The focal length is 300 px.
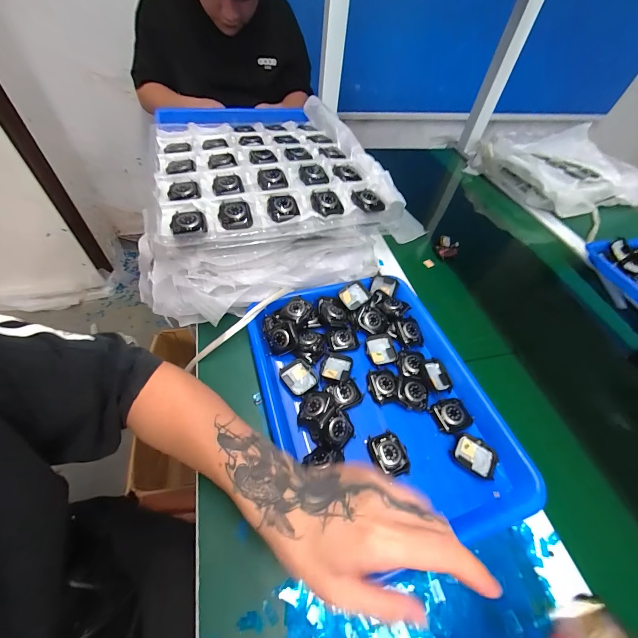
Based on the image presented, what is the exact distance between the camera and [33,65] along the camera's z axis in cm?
100.1

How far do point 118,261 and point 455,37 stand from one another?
158.2 centimetres

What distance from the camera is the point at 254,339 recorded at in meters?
0.392

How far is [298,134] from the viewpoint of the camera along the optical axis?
52.9 cm

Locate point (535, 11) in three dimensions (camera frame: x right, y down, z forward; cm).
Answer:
(45.5, -64.5, 62.5)

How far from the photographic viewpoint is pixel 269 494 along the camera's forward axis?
0.221 m

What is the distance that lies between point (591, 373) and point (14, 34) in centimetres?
200.1

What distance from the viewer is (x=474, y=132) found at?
0.804 meters

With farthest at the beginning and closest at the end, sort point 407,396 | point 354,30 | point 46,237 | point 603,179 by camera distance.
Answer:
point 46,237 → point 354,30 → point 603,179 → point 407,396

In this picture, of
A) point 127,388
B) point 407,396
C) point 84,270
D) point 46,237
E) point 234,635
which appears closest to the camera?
point 234,635

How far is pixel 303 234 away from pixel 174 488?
2.359 ft

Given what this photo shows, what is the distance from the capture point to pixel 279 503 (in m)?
0.215

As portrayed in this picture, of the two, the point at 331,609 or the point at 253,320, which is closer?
the point at 331,609

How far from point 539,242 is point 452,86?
2.749 ft

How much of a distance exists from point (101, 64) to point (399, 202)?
4.433 ft

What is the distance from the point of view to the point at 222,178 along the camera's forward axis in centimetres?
40.2

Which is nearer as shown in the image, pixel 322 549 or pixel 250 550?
pixel 322 549

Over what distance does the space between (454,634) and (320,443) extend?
185 millimetres

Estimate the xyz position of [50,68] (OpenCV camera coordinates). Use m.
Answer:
(-0.918, -0.859, 1.021)

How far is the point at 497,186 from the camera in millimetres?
737

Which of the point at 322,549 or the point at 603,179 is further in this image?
the point at 603,179

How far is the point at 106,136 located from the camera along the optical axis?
119.3cm

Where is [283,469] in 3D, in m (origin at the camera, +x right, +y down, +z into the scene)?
(-0.028, 0.120, 0.238)
